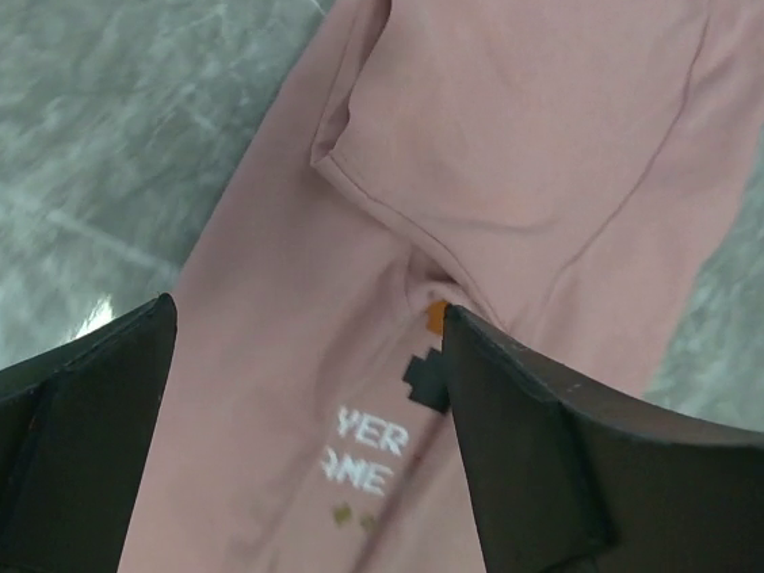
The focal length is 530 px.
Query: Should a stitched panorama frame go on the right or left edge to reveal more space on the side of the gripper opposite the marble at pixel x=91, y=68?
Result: Right
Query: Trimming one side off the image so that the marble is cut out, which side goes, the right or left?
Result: Left
